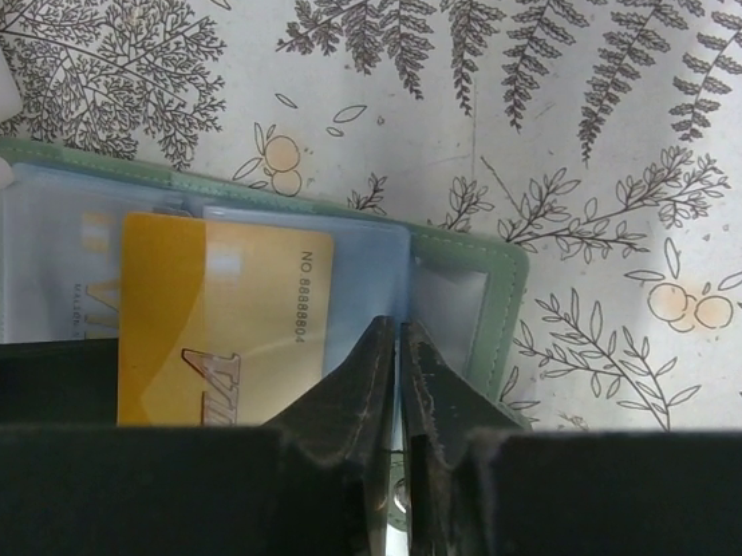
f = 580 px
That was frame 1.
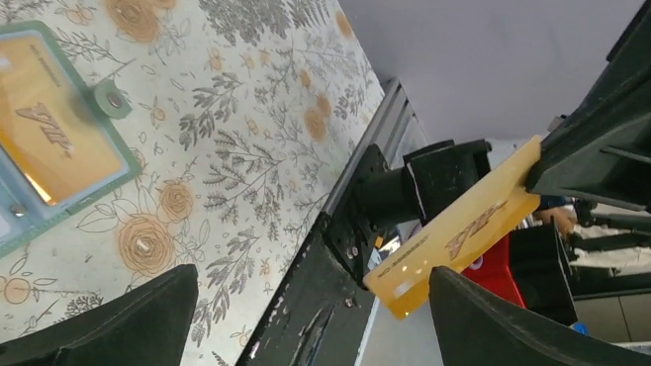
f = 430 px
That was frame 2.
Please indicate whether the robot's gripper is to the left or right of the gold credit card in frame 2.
right

